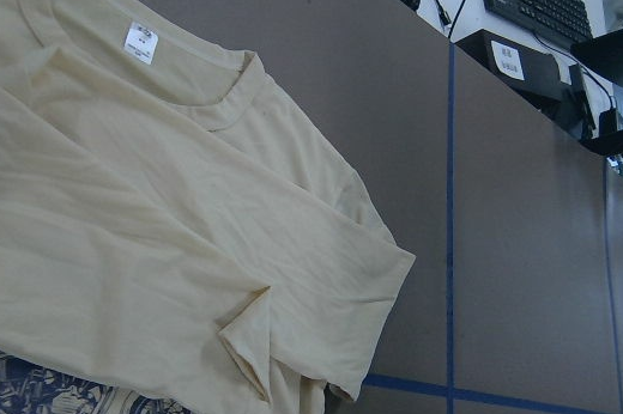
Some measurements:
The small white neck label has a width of 20 mm.
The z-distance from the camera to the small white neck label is 378 mm.
